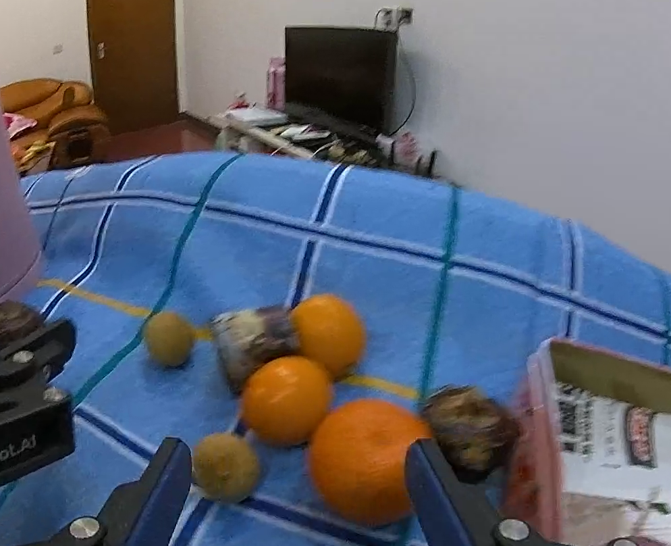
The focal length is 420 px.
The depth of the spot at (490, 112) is 52 in.
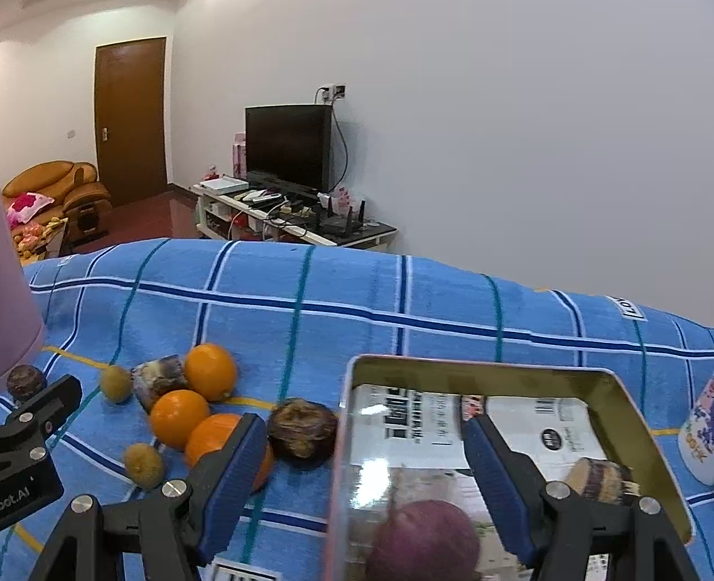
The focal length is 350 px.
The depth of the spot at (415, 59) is 48 in.
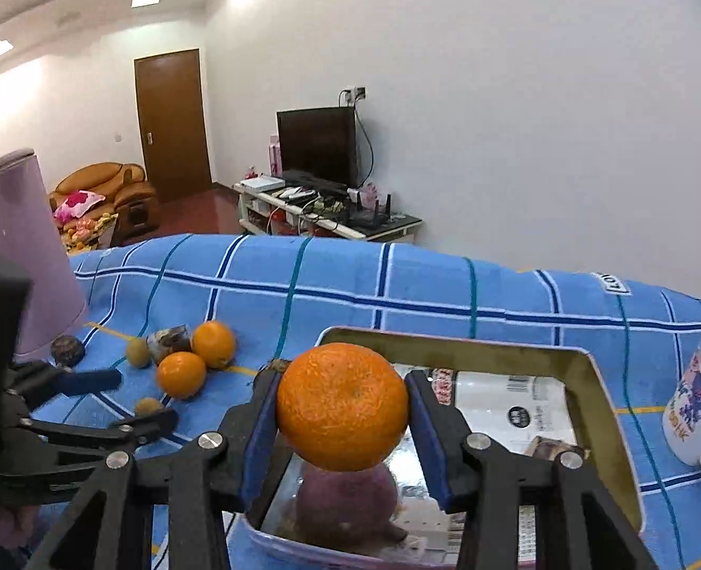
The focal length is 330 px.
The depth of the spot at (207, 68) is 127 in.
